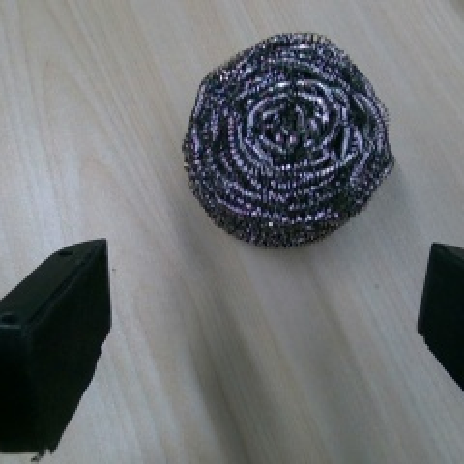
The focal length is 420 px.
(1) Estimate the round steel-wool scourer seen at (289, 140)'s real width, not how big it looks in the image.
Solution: Best guess: 2.2 in.
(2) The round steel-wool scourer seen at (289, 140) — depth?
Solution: The round steel-wool scourer seen at (289, 140) sits about 4.3 in away.
